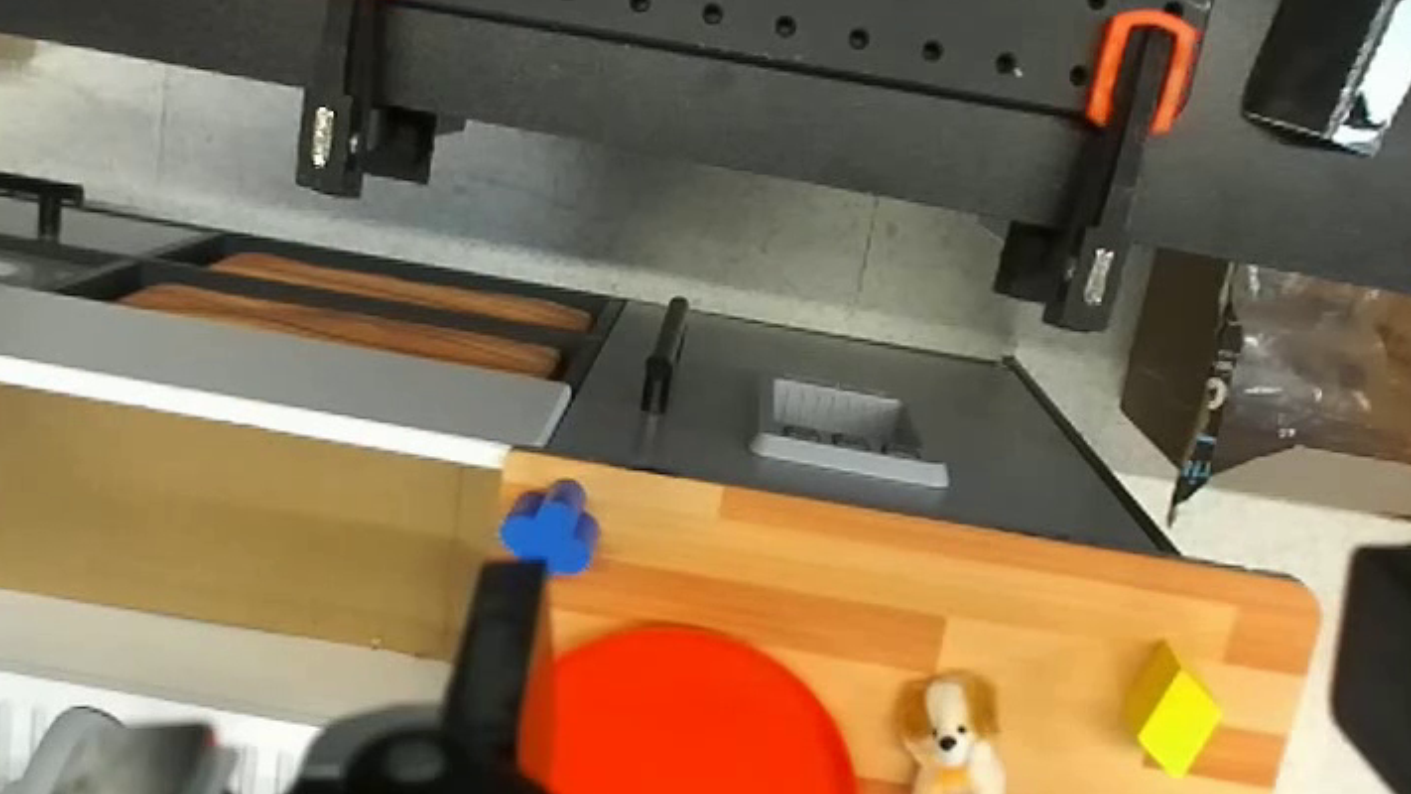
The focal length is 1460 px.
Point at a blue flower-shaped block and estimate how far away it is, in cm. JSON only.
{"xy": [550, 530], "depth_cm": 66.9}
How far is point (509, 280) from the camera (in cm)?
127.2
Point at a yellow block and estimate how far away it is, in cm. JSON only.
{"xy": [1175, 715], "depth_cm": 66.1}
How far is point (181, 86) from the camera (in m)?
1.306
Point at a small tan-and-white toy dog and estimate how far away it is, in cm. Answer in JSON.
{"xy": [947, 705], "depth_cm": 68.8}
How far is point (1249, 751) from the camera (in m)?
0.710
